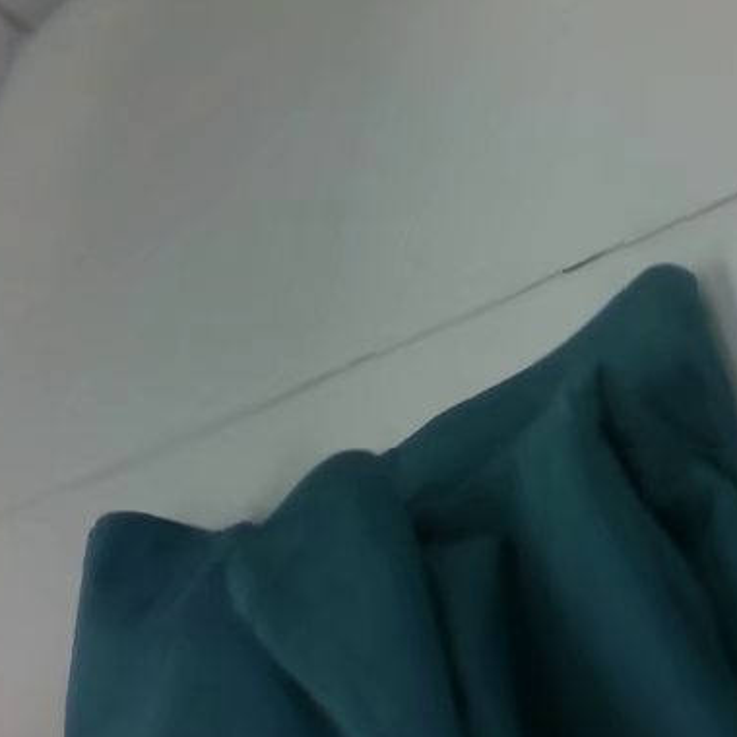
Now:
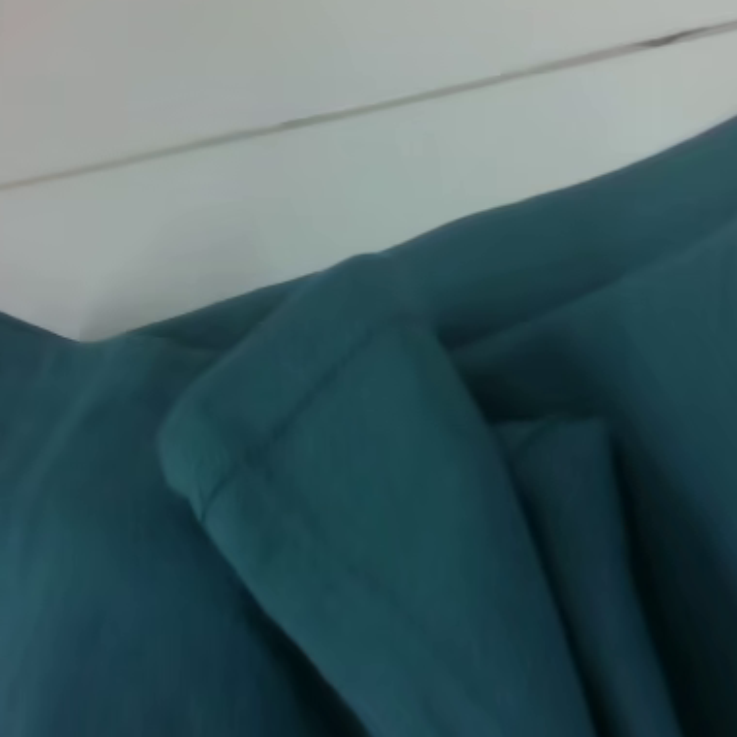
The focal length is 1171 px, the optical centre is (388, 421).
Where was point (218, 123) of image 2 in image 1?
[320, 365]
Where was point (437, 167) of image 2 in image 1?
[443, 374]
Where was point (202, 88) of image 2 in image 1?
[312, 343]
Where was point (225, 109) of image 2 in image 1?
[325, 355]
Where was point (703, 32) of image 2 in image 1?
[592, 258]
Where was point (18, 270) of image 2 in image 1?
[209, 484]
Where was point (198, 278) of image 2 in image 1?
[309, 472]
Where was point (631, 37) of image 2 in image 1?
[553, 268]
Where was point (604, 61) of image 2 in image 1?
[537, 287]
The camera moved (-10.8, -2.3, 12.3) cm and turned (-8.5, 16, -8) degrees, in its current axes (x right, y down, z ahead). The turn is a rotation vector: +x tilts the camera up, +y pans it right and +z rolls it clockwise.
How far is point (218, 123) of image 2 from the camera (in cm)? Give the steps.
Match in image 1: (320, 365)
Lens distortion: small
Without the rotation = (320, 365) rotated by (8.5, -16, 8) degrees = (-5, 146)
Disparity in x = -5 − 218 = -223 px
Pixels from centre = -5 − 388 = -393 px
Depth = (focal length × move right − pixels from centre × move ahead) / disparity = (1171 × (-10.8) − (-393) × 12.3) / (-223) = (-12646.8 − (-4833.9)) / (-223) = -7812.9 / (-223) = 35.0 cm
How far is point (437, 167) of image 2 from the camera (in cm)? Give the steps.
Match in image 1: (443, 374)
Lens distortion: small
Without the rotation = (443, 374) rotated by (8.5, -16, 8) degrees = (129, 178)
Disparity in x = 129 − 437 = -308 px
Pixels from centre = 129 − 388 = -259 px
Depth = (focal length × move right − pixels from centre × move ahead) / disparity = (1171 × (-10.8) − (-259) × 12.3) / (-308) = (-12646.8 − (-3185.7)) / (-308) = -9461.1 / (-308) = 30.7 cm
